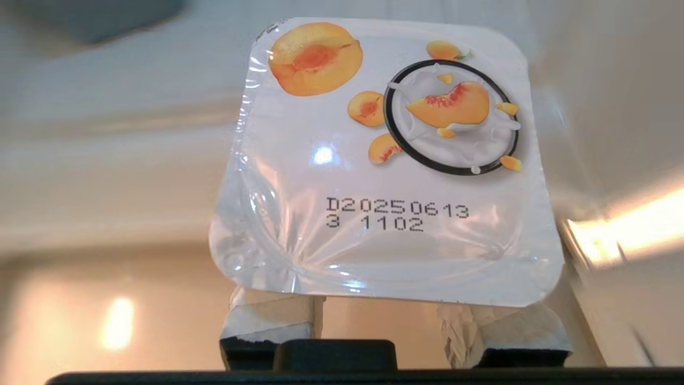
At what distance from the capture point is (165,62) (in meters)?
0.224

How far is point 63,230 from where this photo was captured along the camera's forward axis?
193 mm

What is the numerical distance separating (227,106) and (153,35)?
87 millimetres

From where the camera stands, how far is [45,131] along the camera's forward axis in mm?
215

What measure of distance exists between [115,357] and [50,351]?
0.045 metres

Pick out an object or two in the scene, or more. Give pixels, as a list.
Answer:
- cup [385,161]

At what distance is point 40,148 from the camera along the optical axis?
211mm

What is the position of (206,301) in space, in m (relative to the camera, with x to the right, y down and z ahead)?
(-0.086, 0.067, 0.217)

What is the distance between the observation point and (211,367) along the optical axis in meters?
0.207

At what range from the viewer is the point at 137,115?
0.691 ft

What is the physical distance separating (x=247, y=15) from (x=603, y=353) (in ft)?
0.951

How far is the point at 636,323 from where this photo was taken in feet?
0.606

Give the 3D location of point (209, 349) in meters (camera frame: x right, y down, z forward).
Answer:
(-0.080, 0.093, 0.208)

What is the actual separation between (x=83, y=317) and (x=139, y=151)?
4.65 inches

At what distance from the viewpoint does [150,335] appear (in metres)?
0.215
